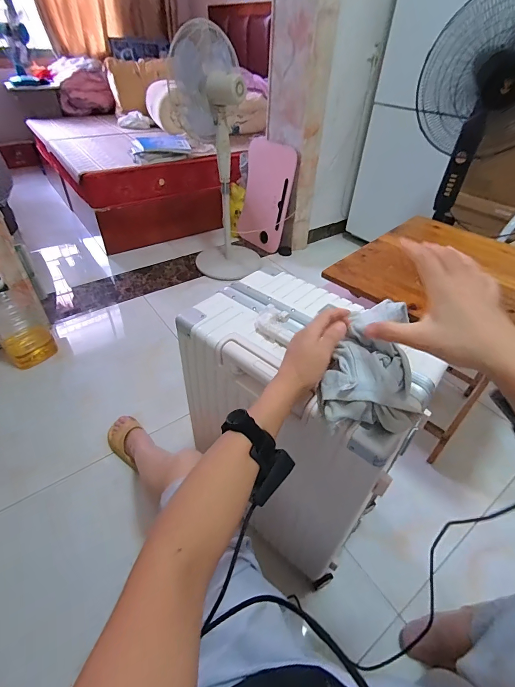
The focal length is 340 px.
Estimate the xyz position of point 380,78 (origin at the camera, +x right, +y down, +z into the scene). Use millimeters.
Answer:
(664, -1430, 1807)

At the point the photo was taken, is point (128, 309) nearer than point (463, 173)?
No

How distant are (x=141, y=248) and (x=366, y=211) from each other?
147.7 cm

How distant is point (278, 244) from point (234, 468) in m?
1.93

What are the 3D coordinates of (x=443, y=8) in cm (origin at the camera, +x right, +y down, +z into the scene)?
(84.5, -152.0, 151.7)

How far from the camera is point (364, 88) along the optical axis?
185.6cm

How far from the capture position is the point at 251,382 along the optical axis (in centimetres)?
53.7

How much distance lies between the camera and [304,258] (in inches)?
83.56

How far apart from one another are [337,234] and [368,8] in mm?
1149

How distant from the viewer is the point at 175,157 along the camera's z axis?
211.2cm

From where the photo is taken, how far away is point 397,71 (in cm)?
174.4

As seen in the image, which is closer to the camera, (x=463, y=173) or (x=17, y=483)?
(x=17, y=483)

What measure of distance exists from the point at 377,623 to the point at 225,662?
1.996 feet

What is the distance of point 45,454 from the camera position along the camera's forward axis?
133.5 centimetres

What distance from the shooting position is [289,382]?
43.1 centimetres

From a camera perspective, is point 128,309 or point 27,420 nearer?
point 27,420

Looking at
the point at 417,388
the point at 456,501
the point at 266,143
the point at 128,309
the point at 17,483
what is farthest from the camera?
the point at 266,143

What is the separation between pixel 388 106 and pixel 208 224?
1.21 m

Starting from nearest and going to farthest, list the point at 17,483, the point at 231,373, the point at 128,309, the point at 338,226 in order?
the point at 231,373 < the point at 17,483 < the point at 128,309 < the point at 338,226

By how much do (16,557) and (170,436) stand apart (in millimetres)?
489

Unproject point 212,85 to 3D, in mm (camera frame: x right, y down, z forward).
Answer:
(-199, -1136, 1471)

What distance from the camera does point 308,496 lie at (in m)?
0.82

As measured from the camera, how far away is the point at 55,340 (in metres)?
1.48
